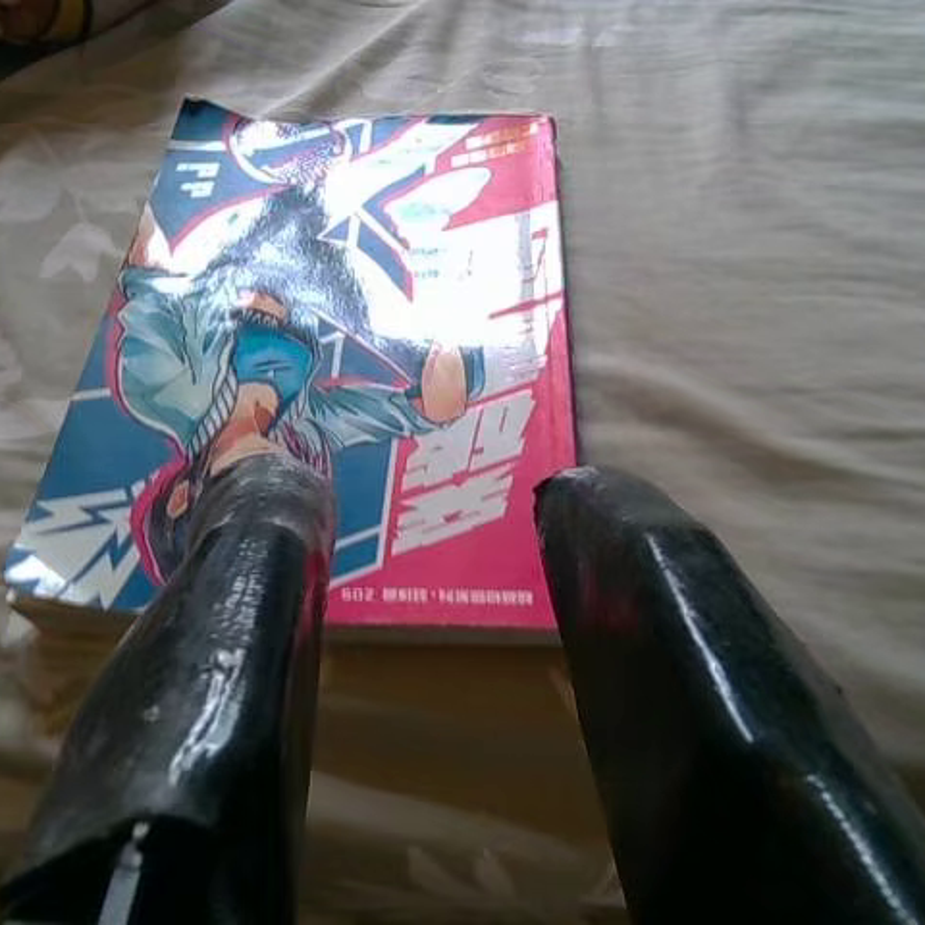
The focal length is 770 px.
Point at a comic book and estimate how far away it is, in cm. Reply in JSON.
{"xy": [338, 297], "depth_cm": 26.1}
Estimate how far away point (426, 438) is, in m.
0.230
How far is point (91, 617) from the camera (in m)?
0.206
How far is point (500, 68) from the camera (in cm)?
34.2
